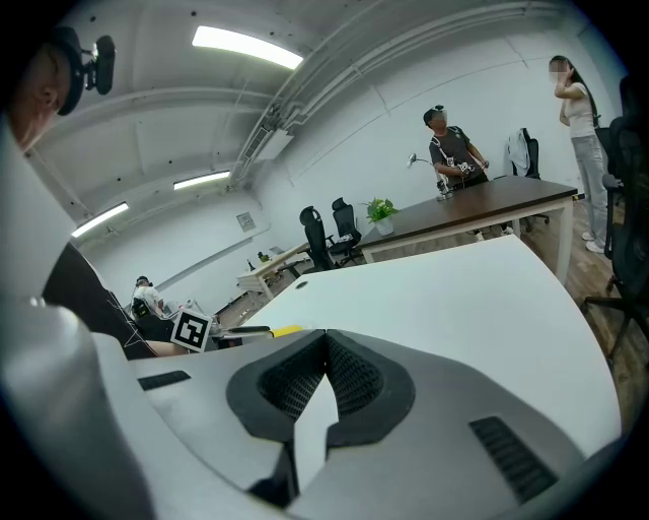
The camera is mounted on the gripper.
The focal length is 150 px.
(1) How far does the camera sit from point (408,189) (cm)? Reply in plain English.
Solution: Point (408,189) is at a depth of 222 centimeters.
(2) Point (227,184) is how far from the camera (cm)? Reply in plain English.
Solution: The range from the camera to point (227,184) is 365 centimeters.
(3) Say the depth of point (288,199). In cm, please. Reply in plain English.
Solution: The camera sees point (288,199) at a depth of 393 centimeters.
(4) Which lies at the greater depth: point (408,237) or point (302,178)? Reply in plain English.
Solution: Comparing how far point (408,237) and point (302,178) are from the camera, the farther is point (302,178).
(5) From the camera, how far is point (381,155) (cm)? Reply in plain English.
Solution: Point (381,155) lies at roughly 220 centimeters from the camera.
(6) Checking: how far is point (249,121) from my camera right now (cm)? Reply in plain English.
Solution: The camera sees point (249,121) at a depth of 231 centimeters.
